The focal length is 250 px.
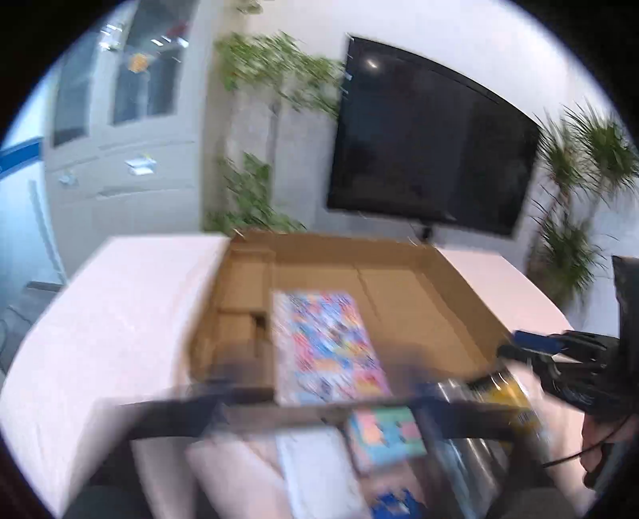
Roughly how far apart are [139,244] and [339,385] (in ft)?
1.758

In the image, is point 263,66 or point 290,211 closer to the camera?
point 263,66

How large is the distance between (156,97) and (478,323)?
91.1 cm

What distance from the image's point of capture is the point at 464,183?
0.789 metres

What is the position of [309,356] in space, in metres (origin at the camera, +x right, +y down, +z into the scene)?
(-0.013, 0.093, 0.264)

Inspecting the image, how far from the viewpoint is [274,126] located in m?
0.830

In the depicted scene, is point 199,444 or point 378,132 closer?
point 199,444

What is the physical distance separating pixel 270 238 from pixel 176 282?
0.192 m

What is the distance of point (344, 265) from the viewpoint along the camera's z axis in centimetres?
49.1

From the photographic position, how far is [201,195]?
2.056ft

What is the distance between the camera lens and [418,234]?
42.63 inches

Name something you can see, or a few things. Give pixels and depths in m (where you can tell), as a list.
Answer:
- large dark screen (431,144): 0.712 m
- pastel box (383,439)
- colourful flat box (328,347): 0.279 m
- shallow open cardboard box (459,288): 0.399 m

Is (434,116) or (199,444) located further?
(434,116)

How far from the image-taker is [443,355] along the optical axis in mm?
326

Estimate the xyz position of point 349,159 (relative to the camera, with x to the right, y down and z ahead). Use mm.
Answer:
(93, -377, 749)

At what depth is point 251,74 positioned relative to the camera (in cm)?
62.7

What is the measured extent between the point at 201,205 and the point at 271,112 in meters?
0.475

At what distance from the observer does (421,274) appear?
510 millimetres
